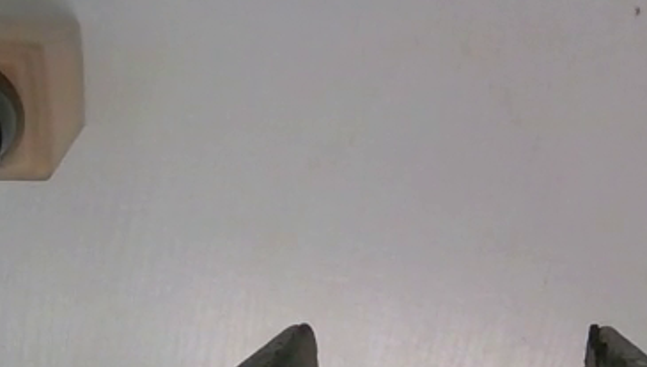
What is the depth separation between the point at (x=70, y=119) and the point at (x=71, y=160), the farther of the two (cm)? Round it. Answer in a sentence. I'd say 3 cm.
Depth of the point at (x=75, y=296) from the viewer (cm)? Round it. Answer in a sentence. The depth is 26 cm.
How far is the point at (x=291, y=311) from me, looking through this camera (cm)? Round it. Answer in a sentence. It's roughly 28 cm from the lens.
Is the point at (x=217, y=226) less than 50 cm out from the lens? yes
